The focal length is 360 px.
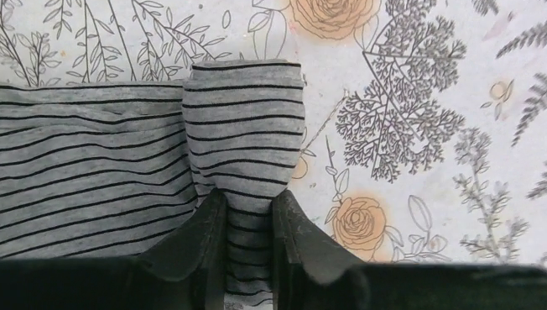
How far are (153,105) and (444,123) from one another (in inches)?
5.21

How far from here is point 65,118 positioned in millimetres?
148

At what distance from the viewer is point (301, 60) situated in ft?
0.525

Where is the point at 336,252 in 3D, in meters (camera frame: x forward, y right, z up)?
(0.082, 0.014, -0.022)

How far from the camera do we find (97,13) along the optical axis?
0.485 ft

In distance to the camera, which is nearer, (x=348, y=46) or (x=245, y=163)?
(x=245, y=163)

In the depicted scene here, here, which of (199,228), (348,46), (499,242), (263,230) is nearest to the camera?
(199,228)

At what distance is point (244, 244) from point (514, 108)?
0.466 feet

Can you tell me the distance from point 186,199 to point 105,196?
3.5 cm

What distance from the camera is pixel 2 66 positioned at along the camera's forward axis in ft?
0.482

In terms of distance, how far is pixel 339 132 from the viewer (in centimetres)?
16.7

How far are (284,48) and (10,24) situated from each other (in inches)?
4.56

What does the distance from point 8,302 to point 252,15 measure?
0.475ft

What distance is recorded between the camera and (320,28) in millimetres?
159

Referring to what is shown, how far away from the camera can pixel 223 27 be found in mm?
154

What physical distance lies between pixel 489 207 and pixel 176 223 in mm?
151

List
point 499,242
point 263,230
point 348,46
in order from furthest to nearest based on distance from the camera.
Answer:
1. point 499,242
2. point 348,46
3. point 263,230

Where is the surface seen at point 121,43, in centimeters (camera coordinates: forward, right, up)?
(15.1, -6.5, 4.8)

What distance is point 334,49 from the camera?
0.527 ft

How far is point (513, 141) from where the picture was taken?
17.6cm

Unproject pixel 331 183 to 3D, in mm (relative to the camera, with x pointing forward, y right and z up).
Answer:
(170, 27, -13)

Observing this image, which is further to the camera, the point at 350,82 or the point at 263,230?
the point at 350,82

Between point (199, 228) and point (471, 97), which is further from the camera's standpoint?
point (471, 97)
